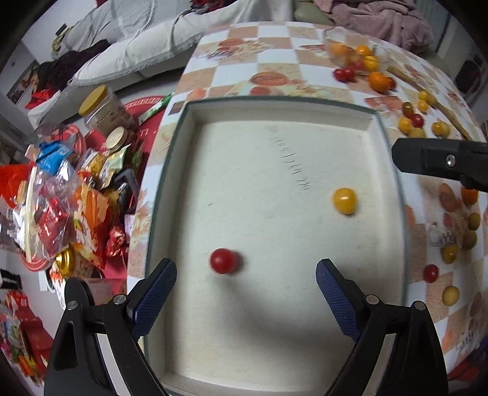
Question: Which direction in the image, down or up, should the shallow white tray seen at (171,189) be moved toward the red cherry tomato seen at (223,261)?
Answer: down

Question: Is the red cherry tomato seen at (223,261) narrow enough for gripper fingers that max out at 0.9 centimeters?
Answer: No

